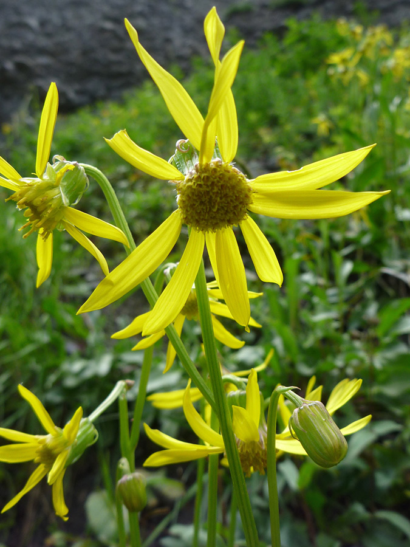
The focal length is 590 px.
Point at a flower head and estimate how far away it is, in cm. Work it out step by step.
Pixel: (217, 194)
Edge pixels: (159, 330), (242, 44)
Size in the image = sqrt((242 - 159)**2 + (330 - 44)**2) = 298 px
True size ~ 5.1 cm
Depth = focal length * true size / size in the image = 590 * 5.1 / 298 = 10.1 cm
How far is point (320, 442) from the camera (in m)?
0.101
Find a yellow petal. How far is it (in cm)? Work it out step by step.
Pixel: (229, 101)
Edge pixels: (212, 8), (230, 161)
Size in the image = sqrt((230 - 212)**2 + (161 - 8)**2) = 154 px
True size ~ 2.6 cm
Depth = focal length * true size / size in the image = 590 * 2.6 / 154 = 10.0 cm
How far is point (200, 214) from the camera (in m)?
0.104
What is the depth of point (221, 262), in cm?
10.4
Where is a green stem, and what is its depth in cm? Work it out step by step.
Pixel: (147, 282)
Edge pixels: (91, 165), (215, 409)
Size in the image = sqrt((215 - 91)**2 + (409 - 165)**2) = 274 px
True size ~ 4.8 cm
Depth = focal length * true size / size in the image = 590 * 4.8 / 274 = 10.3 cm
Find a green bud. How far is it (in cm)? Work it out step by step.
Pixel: (318, 433)
Edge pixels: (299, 406), (338, 463)
Size in the image = sqrt((338 - 299)**2 + (463 - 406)**2) = 69 px
True size ~ 1.2 cm
Depth = focal length * true size / size in the image = 590 * 1.2 / 69 = 10.3 cm
